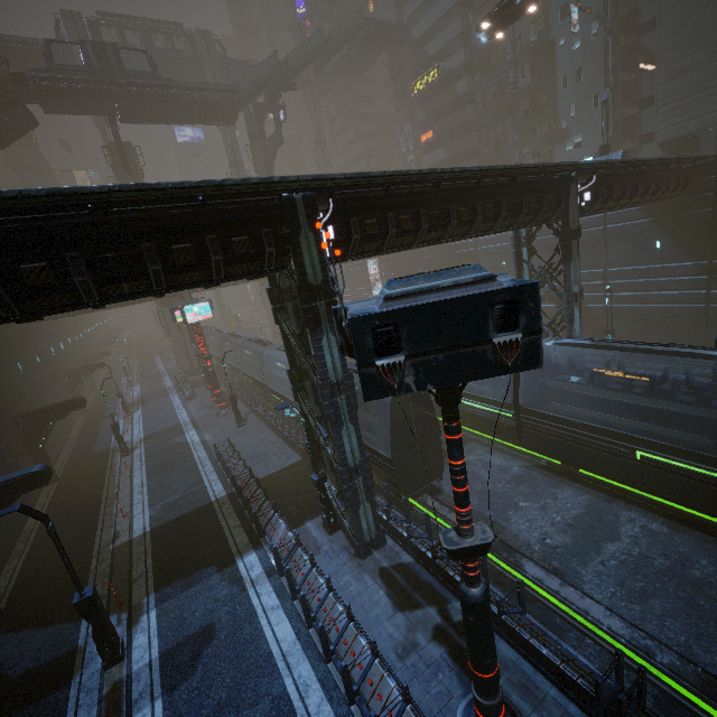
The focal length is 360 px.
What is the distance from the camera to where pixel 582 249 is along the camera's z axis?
1139 inches

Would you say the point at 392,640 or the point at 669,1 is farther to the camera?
the point at 669,1

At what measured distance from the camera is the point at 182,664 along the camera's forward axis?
33.6 ft

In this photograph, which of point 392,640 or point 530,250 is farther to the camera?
point 530,250

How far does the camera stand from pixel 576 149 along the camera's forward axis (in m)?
38.0

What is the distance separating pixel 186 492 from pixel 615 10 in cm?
5444

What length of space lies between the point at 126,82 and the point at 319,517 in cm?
4250

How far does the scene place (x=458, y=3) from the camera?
41.4m

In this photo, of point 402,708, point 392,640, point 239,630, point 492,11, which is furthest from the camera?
point 492,11

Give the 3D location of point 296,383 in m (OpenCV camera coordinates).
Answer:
(-2.28, 0.92, 13.15)

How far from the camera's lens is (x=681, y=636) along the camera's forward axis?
955 cm

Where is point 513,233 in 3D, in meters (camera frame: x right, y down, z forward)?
(8.15, -6.56, 18.83)

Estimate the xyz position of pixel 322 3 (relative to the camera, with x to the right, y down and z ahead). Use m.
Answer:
(-6.40, -62.28, 62.97)

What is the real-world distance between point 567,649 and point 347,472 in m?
7.03

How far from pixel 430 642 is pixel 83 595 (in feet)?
31.9

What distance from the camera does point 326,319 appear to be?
10680 mm

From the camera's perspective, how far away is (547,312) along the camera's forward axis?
3269 cm

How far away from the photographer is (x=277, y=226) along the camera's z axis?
952 cm

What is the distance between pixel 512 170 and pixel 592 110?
1337 inches

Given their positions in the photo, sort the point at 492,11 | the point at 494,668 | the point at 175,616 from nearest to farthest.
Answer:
the point at 494,668 < the point at 175,616 < the point at 492,11

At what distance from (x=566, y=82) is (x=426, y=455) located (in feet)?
143

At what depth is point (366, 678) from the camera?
8.56m

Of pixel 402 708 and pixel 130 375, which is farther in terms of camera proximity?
pixel 130 375
